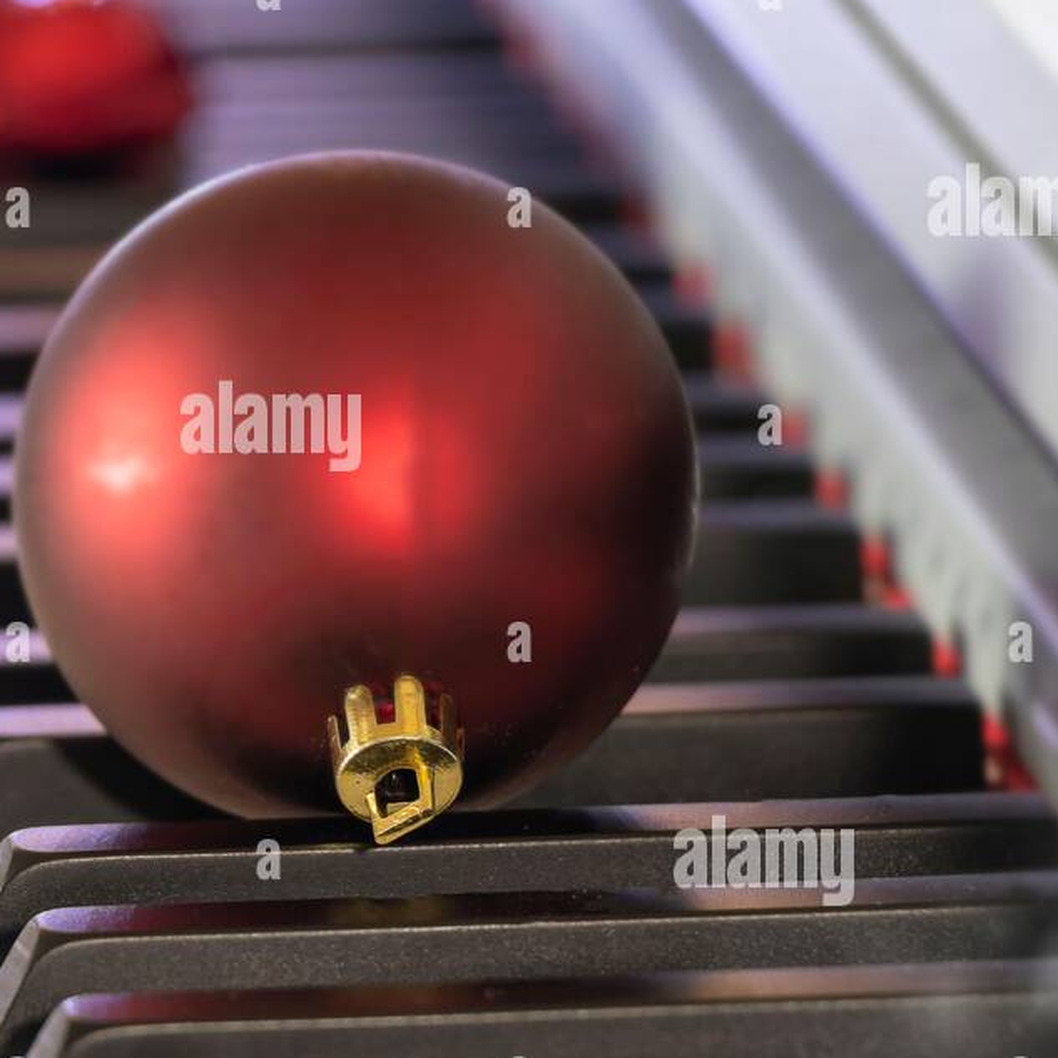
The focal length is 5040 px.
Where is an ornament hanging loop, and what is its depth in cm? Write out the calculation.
Location: (398, 759)
Opposite edges: (393, 841), (401, 674)
Size in pixels = sqrt((401 - 393)**2 + (841 - 674)**2) = 167 px
True size ~ 1.4 cm
Depth = focal length * true size / size in pixels = 5040 * 1.4 / 167 = 42.3 cm
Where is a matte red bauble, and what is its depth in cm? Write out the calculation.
Location: (355, 493)
Opposite edges: (22, 500), (692, 480)
Size in pixels = sqrt((692 - 22)**2 + (500 - 480)**2) = 670 px
True size ~ 5.6 cm
Depth = focal length * true size / size in pixels = 5040 * 5.6 / 670 = 42.1 cm
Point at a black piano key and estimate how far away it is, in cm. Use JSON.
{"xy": [587, 1052], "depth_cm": 40.3}
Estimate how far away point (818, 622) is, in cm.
48.6
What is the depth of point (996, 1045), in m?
0.41
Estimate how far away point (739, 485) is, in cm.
51.7
